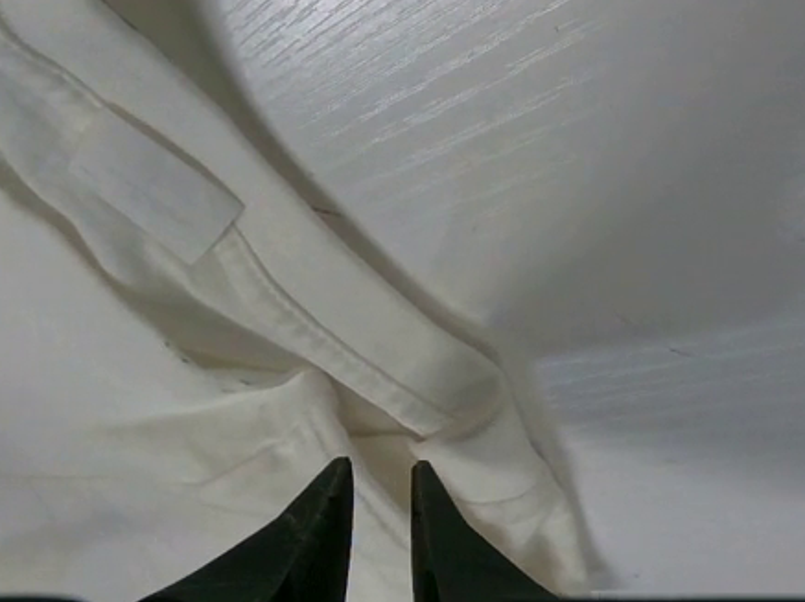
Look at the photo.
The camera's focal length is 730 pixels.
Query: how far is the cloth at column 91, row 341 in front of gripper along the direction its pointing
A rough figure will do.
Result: 45 mm.
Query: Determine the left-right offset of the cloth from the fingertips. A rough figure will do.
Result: Left by 76 mm.
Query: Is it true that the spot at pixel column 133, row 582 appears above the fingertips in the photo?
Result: No.
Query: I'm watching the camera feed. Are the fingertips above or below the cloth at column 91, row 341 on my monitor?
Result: Below.
